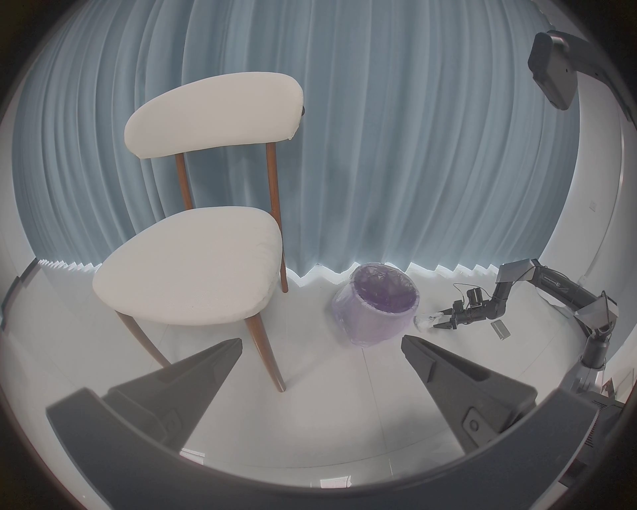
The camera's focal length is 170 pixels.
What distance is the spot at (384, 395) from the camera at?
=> 18.2in
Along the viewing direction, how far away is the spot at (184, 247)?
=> 11.0in
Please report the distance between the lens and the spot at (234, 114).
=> 11.9in
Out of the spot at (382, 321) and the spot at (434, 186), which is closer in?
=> the spot at (382, 321)
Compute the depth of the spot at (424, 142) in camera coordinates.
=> 22.7in
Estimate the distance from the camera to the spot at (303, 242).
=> 30.2in
